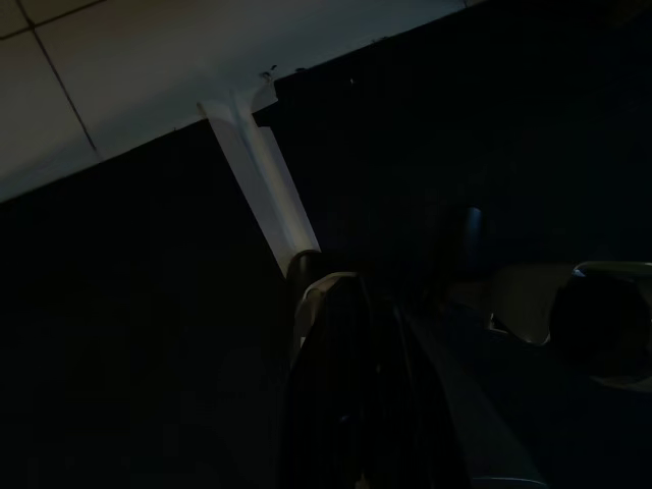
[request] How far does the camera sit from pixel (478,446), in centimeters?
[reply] ~7.6 centimeters
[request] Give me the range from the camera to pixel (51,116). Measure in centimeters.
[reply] ~59.5 centimeters
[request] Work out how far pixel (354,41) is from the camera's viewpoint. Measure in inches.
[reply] ~24.7 inches
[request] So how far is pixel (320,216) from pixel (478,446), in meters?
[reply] ~0.600 meters
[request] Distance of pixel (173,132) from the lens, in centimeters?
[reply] ~61.5 centimeters
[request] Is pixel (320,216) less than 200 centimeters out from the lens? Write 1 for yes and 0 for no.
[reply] 1
